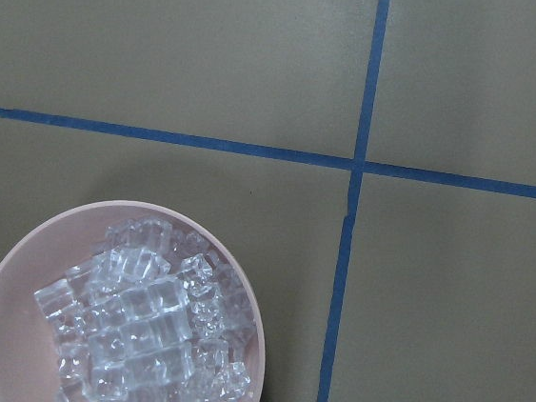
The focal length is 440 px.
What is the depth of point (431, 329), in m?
0.367
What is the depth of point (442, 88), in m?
0.387
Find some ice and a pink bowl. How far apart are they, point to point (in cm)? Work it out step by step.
Ice: pixel (53, 297), depth ≈ 34.1 cm
Pink bowl: pixel (58, 244), depth ≈ 32.6 cm
Difference in the image plane ≈ 4.5 cm
Depth difference = 34.1 − 32.6 = 1.5 cm
Straight-line distance = √(difference in the image plane² + depth difference²) = √(4.5² + 1.5²) = 4.7 cm
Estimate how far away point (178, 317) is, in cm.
32.7
